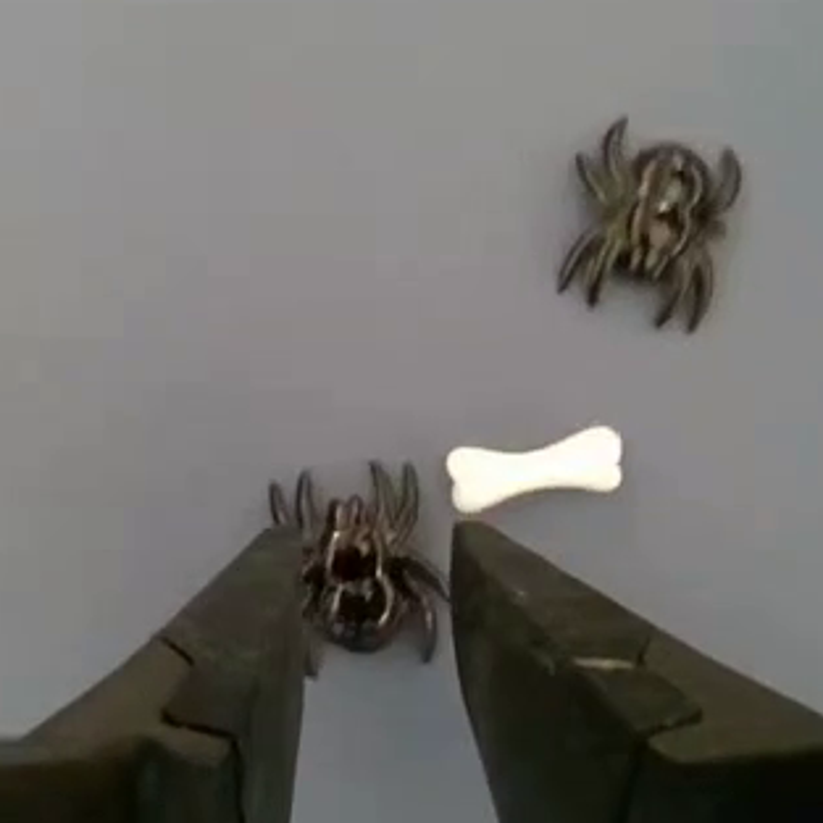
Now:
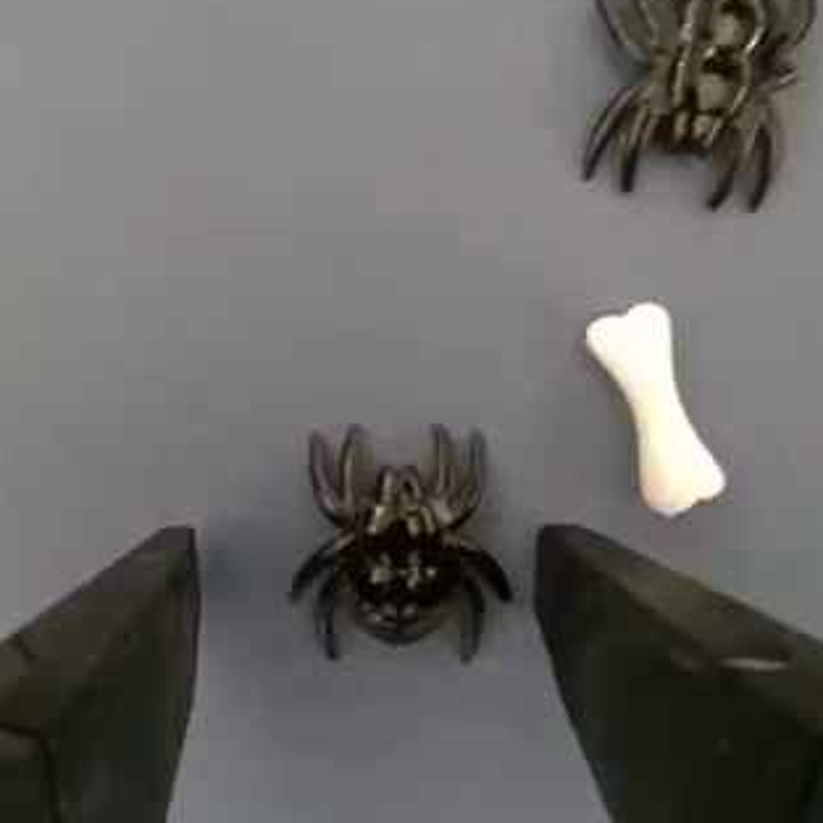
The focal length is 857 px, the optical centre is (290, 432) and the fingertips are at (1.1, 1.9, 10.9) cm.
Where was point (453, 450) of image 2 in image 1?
[389, 480]
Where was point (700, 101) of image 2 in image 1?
[651, 242]
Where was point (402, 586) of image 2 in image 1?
[360, 601]
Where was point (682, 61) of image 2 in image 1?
[638, 212]
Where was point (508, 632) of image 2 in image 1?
[446, 637]
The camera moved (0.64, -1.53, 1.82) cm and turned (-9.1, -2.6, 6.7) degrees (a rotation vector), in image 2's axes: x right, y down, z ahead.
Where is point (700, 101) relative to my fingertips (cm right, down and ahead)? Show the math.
In image 1: (651, 242)
Lens distortion: small
Corrected for the turn = (651, 242) rotated by (9.1, 2.6, -6.7) degrees = (684, 40)
Parallax in y = 40 - 101 = -61 px
Pixels from centre = 40 - 432 = -392 px
Depth = (focal length × move down - pixels from centre × move ahead) / parallax = (857 × (-1.53) - (-392) × 1.82) / (-61) = (-1311.21 - (-713.44)) / (-61) = -597.77 / (-61) = 9.8 cm
Right of the camera = (x - centre x) × depth / focal length = (700 - 290) × 9.8 / 857 = 4.7 cm
Down from the camera = (y - centre y) × depth / focal length = (101 - 432) × 9.8 / 857 = -3.8 cm
From the fingertips = (right, down, depth) - fingertips = (4.7, -3.8, 9.8) - (1.1, 1.9, 10.9) = (3.6, -5.7, -1.1) cm
Between the fingers? no
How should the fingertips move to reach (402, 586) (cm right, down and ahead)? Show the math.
In image 1: (360, 601)
Lens distortion: small
Corrected for the turn = (360, 601) rotated by (9.1, 2.6, -6.7) degrees = (409, 452)
Parallax in y = 452 - 586 = -134 px
Pixels from centre = 452 - 432 = 20 px
Depth = (focal length × move down - pixels from centre × move ahead) / parallax = (857 × (-1.53) - 20 × 1.82) / (-134) = (-1311.21 - 36.4) / (-134) = -1347.61 / (-134) = 10.1 cm
Right of the camera = (x - centre x) × depth / focal length = (402 - 290) × 10.1 / 857 = 1.3 cm
Down from the camera = (y - centre y) × depth / focal length = (586 - 432) × 10.1 / 857 = 1.8 cm
From the fingertips = (right, down, depth) - fingertips = (1.3, 1.8, 10.1) - (1.1, 1.9, 10.9) = (0.2, -0.1, -0.8) cm
Between the fingers? yes
